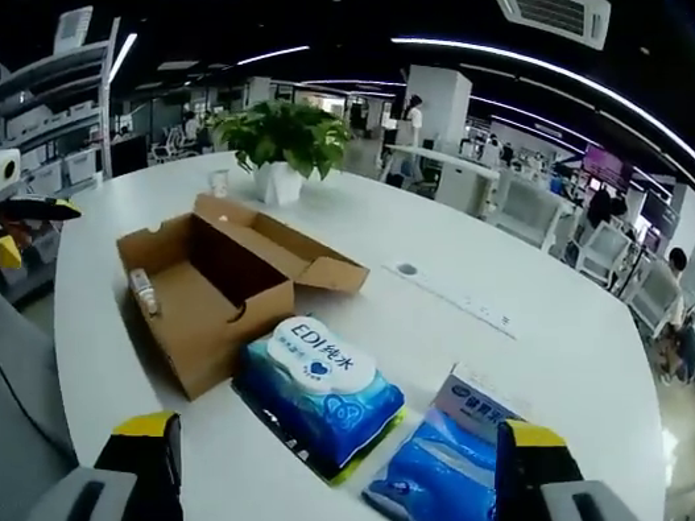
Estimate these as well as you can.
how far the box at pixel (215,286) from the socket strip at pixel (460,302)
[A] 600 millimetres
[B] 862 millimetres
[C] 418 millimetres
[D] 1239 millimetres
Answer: C
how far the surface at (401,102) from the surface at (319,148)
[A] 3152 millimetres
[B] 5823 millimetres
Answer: B
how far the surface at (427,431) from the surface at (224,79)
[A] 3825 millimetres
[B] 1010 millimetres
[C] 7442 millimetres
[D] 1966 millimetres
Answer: C
